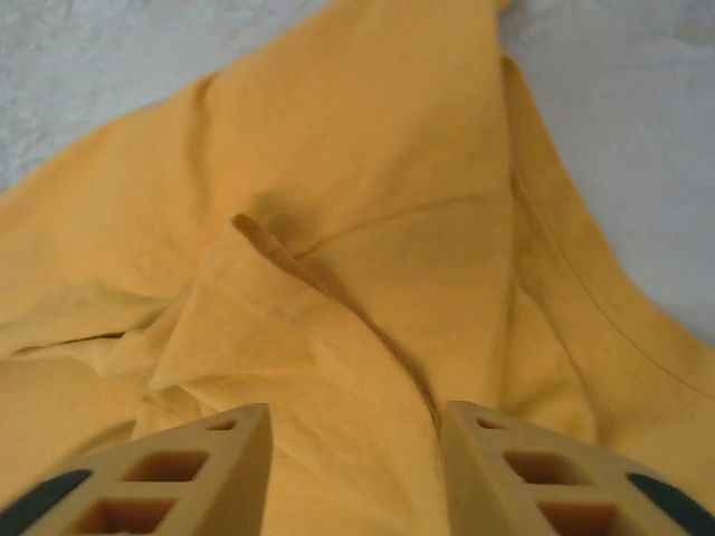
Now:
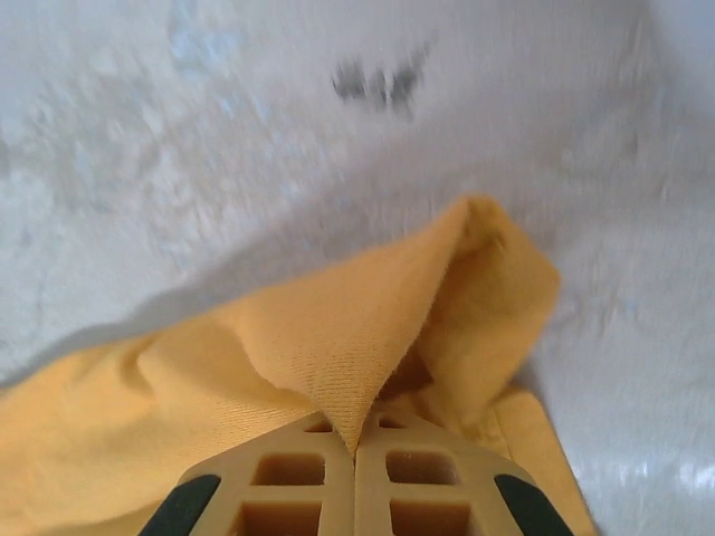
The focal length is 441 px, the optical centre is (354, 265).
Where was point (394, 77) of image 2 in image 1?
out of view
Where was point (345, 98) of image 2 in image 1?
out of view
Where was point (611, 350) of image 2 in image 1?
[583, 26]
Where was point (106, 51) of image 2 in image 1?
out of view
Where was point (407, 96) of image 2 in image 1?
out of view
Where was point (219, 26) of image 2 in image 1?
out of view
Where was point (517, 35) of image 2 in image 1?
out of view
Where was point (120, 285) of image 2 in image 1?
[182, 56]
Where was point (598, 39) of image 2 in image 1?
out of view
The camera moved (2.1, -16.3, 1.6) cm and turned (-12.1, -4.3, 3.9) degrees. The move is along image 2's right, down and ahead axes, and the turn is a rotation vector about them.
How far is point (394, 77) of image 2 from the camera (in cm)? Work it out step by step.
In image 1: out of view, so can't triangulate
Depth ≈ 13.9 cm
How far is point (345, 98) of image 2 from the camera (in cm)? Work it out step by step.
In image 1: out of view, so can't triangulate
Depth ≈ 14.6 cm
